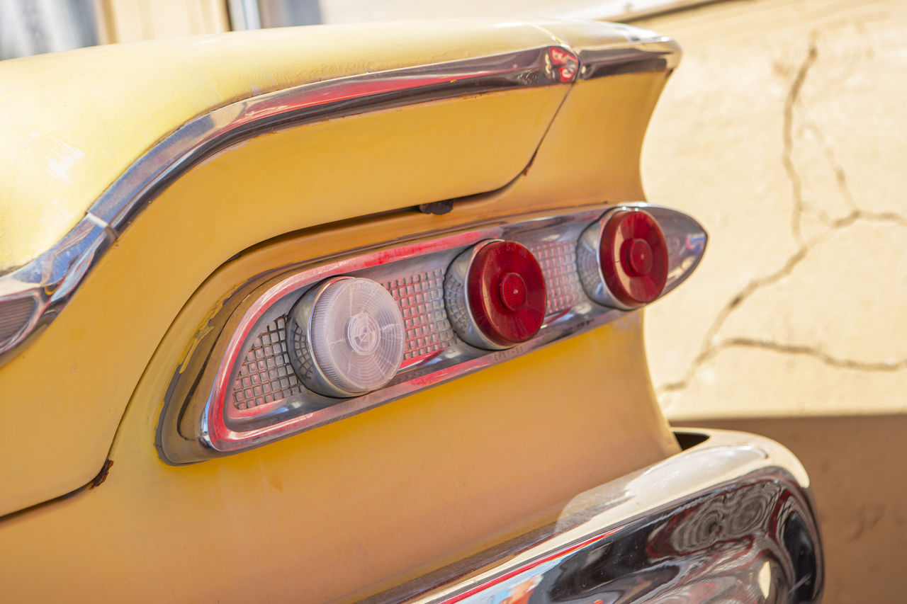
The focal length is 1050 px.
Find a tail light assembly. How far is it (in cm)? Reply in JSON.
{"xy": [412, 321], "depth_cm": 92.2}
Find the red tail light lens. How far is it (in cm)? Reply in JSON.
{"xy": [495, 294], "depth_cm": 94.1}
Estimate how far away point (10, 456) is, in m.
0.754
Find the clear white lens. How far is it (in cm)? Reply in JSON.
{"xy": [351, 338], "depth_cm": 84.7}
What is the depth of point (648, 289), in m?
1.070
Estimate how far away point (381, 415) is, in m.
0.929
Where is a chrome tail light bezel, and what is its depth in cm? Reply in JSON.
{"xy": [421, 365], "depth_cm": 92.8}
